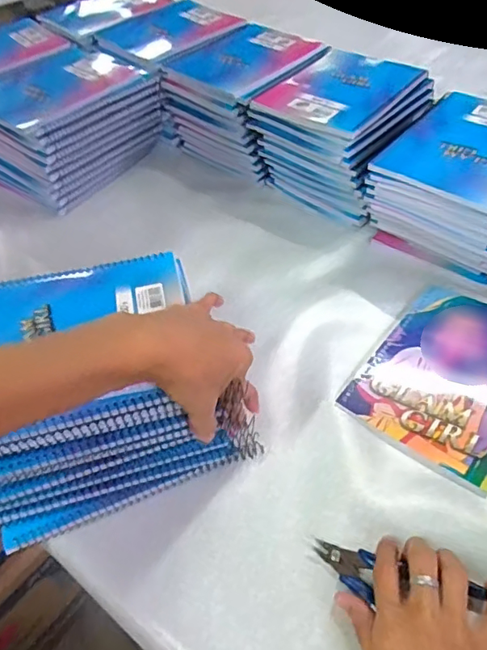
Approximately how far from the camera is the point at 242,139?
0.72 m

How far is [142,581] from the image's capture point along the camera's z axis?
395 mm

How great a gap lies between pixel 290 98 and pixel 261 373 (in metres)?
0.37

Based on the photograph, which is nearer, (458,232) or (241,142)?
(458,232)

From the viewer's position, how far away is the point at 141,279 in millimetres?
463

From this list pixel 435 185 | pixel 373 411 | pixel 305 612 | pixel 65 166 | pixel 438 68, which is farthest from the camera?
pixel 438 68

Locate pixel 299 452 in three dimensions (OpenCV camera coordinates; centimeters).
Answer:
(4.9, 11.3, 46.2)

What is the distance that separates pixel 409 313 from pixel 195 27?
0.61 meters

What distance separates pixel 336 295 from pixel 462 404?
187 millimetres

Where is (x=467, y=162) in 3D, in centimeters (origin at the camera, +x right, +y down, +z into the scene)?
(23.7, -17.3, 55.5)

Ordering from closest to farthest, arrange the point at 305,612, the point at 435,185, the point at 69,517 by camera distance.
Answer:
the point at 305,612, the point at 69,517, the point at 435,185

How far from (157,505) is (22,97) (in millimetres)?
606

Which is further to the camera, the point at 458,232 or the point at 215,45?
the point at 215,45

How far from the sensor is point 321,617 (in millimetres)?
370

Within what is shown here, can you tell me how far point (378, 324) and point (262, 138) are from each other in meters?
0.32

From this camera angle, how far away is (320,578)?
38.8 centimetres

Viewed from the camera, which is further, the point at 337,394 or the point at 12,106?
the point at 12,106

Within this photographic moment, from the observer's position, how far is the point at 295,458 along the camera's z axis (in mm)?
458

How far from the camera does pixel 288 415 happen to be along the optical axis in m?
0.49

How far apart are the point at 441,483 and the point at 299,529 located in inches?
4.87

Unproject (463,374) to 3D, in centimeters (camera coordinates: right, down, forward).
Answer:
(20.9, 4.7, 49.7)

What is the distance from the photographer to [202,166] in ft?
2.60

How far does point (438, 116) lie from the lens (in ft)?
2.03
